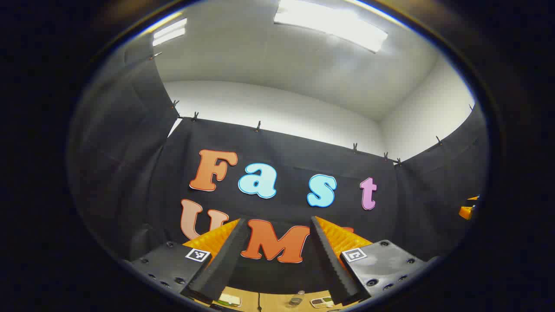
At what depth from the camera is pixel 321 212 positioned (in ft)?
1.84

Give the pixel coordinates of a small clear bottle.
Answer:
(296, 299)

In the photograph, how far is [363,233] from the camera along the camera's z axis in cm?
46.0
